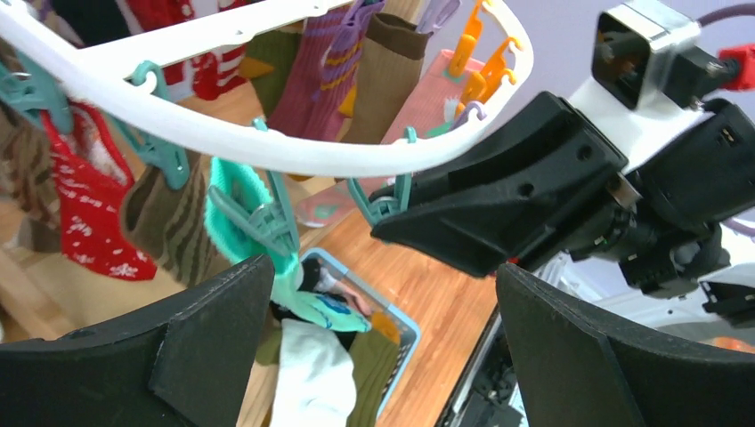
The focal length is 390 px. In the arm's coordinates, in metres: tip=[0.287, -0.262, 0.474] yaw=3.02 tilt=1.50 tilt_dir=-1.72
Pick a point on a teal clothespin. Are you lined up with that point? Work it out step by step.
Teal clothespin: at (386, 206)
Going straight down, the gripper lands at: (269, 405)
Gap right in the image ≈ 0.014 m
Gap up in the image ≈ 0.054 m
Image right, in the arm's axes = (cos(yaw), sin(yaw)) = (cos(3.02), sin(3.02)) = (-0.993, 0.121)
Image up, in the arm's axes = (-sin(yaw), cos(yaw)) = (-0.121, -0.993)
Move = gap right × image right + gap up × image up = 0.014 × (-0.993, 0.121) + 0.054 × (-0.121, -0.993) = (-0.020, -0.052) m
Goal = tip + move = (0.287, -0.262) + (-0.020, -0.052) = (0.267, -0.314) m
Length of the move = √((-0.020)² + (-0.052)²) = 0.056 m
Lined up (within 0.02 m)? 0.056 ≥ 0.02, so no
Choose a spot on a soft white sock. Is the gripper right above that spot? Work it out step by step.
Soft white sock: at (315, 389)
Going straight down, the gripper lands at: (269, 405)
Gap right in the image ≈ 0.045 m
Gap up in the image ≈ 0.019 m
Image right, in the arm's axes = (cos(yaw), sin(yaw)) = (cos(3.02), sin(3.02)) = (-0.993, 0.121)
Image up, in the arm's axes = (-sin(yaw), cos(yaw)) = (-0.121, -0.993)
Move = gap right × image right + gap up × image up = 0.045 × (-0.993, 0.121) + 0.019 × (-0.121, -0.993) = (-0.047, -0.013) m
Goal = tip + move = (0.287, -0.262) + (-0.047, -0.013) = (0.240, -0.275) m
Length of the move = √((-0.047)² + (-0.013)²) = 0.049 m
Lined up (within 0.02 m)? 0.049 ≥ 0.02, so no
